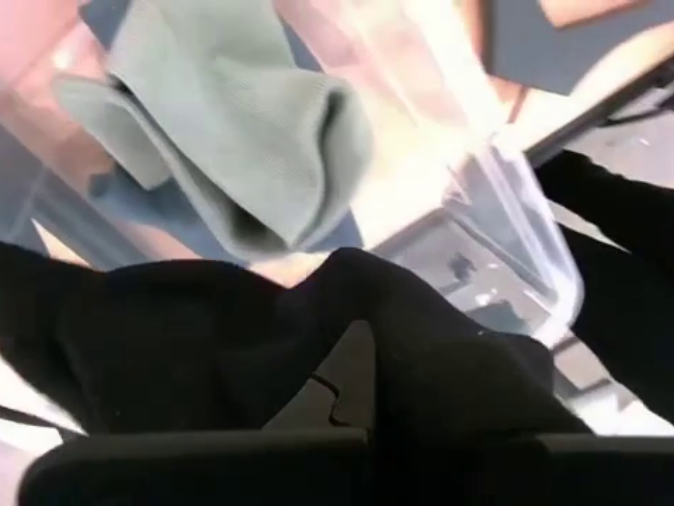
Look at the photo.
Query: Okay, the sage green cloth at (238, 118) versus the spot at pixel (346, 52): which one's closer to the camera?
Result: Looks like the sage green cloth at (238, 118).
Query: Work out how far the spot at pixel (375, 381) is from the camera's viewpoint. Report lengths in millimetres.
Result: Roughly 75 millimetres from the viewpoint.
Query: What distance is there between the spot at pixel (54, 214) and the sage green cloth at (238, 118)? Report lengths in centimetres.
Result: They're about 16 centimetres apart.
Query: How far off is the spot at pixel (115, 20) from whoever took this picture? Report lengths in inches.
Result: Estimated at 9 inches.
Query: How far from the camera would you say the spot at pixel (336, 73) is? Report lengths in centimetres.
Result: 27 centimetres, roughly.
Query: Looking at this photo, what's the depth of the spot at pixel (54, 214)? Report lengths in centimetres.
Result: 27 centimetres or so.
